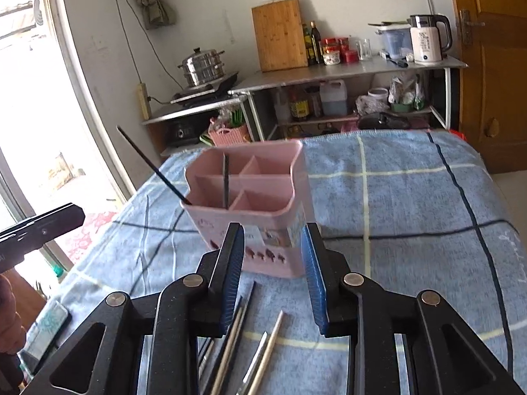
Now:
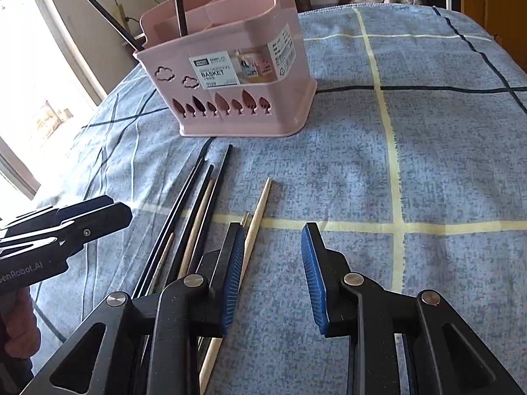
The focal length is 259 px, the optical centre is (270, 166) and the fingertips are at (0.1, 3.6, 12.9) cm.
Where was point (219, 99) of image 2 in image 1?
[248, 249]
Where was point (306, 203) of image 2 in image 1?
[306, 330]
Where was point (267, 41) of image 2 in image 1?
[287, 226]
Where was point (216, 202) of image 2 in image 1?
[245, 323]
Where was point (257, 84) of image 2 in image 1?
[277, 247]
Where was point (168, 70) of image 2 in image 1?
[208, 223]
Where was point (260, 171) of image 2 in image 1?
[276, 304]
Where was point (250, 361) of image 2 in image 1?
out of view
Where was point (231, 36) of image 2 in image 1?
[261, 219]
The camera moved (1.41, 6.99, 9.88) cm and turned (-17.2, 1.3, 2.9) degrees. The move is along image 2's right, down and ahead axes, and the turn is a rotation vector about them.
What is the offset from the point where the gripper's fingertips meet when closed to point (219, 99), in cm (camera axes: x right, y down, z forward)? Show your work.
In image 1: (248, 249)
Lens distortion: too large to triangulate
Estimated depth ≈ 22.5 cm
Right of the camera ≈ -4.6 cm
Down from the camera ≈ -6.1 cm
Offset = (right, down, depth) - fingertips = (-4.6, -6.1, 22.5) - (0.1, 3.6, 12.9) = (-4.7, -9.7, 9.6) cm
If I closed now, would that point be between the fingertips? no
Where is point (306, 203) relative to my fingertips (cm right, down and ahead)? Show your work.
In image 1: (306, 330)
Lens distortion: too large to triangulate
Estimated depth ≈ 17.6 cm
Right of the camera = (x - centre x) · depth / focal length = (306 - 270) · 17.6 / 259 = 2.4 cm
Down from the camera = (y - centre y) · depth / focal length = (203 - 166) · 17.6 / 259 = 2.5 cm
Offset = (right, down, depth) - fingertips = (2.4, 2.5, 17.6) - (0.1, 3.6, 12.9) = (2.3, -1.1, 4.7) cm
If I closed now, would that point be between the fingertips? no
